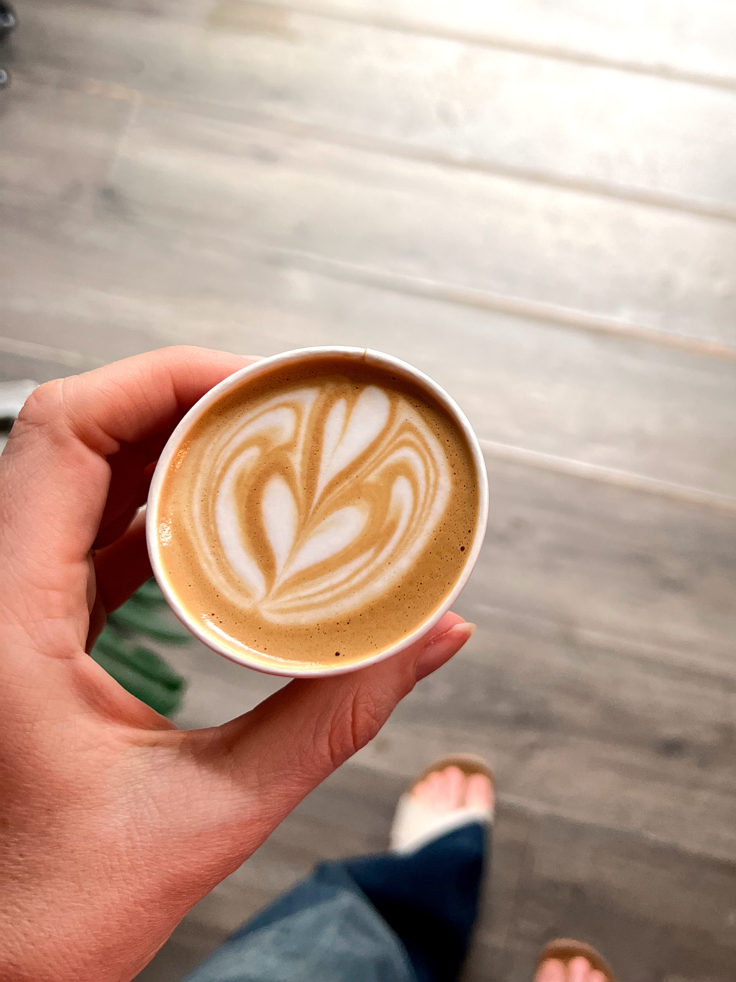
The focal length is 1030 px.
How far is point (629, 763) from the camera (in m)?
0.923
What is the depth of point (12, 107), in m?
1.030
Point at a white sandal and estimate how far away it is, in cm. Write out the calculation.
Position in the image: (426, 818)
Endpoints: (390, 848), (486, 763)
Apparent size = sqrt((486 - 390)^2 + (848 - 763)^2) = 128 px
Physical size: about 11.5 cm
Distance from the camera = focal length * physical size / apparent size = 1030 * 11.5 / 128 = 92.5 cm
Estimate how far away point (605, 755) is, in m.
0.924
